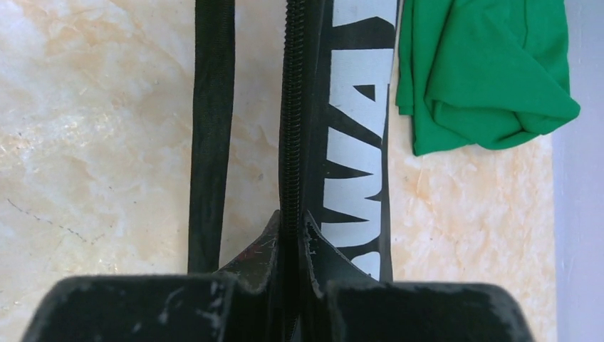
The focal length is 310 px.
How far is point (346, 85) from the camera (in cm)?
14.0
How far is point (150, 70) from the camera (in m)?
0.207
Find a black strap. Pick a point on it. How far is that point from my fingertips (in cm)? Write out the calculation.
Where the fingertips would meet: pixel (293, 215), depth ≈ 14.9 cm
Black strap: pixel (211, 128), depth ≈ 22.7 cm
Ahead = object depth − fingertip depth = 22.7 − 14.9 = 7.8 cm
Right of the fingertips ≈ -6.3 cm
Down from the fingertips ≈ -5.3 cm
Total distance = √(ahead² + right² + down²) = √(7.8² + (-6.3)² + (-5.3)²) = 11.3 cm
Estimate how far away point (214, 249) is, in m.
0.244
